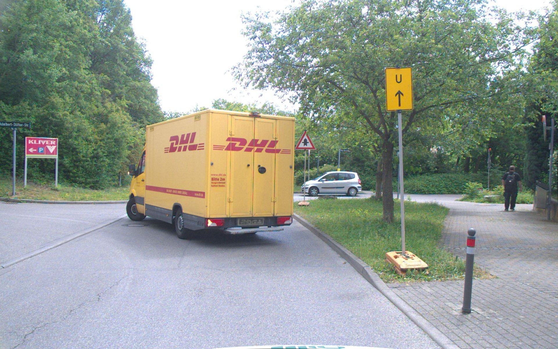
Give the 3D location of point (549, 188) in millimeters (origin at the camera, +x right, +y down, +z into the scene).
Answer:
(8554, 500, 15109)

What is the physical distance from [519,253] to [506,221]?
247 inches

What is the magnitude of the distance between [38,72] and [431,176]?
84.3 ft

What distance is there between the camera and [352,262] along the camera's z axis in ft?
26.1

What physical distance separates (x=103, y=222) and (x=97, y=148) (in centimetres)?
941

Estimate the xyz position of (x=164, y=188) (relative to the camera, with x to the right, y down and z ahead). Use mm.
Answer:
(-2986, 406, 11750)

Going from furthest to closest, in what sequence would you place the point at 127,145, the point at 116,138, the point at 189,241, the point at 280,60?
the point at 127,145, the point at 116,138, the point at 280,60, the point at 189,241

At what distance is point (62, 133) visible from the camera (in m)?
21.0

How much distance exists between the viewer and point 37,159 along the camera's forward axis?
812 inches

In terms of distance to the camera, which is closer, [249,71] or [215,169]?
[215,169]

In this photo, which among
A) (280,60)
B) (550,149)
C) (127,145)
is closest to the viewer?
(280,60)

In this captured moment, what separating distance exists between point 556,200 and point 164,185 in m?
12.4

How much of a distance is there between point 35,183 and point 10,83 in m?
4.19

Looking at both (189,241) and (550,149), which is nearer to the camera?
(189,241)

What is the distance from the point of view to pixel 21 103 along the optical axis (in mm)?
20436

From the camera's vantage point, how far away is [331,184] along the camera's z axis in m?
29.3

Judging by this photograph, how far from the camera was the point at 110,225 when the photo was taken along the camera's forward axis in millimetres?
13330

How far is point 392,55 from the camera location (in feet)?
31.1

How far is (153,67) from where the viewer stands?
3475cm

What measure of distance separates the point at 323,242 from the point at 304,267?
2.85 meters

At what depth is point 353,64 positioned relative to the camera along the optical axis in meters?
10.2

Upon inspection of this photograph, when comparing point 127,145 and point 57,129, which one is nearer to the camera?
point 57,129

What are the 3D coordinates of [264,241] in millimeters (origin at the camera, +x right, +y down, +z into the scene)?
(-412, 1464, 10335)
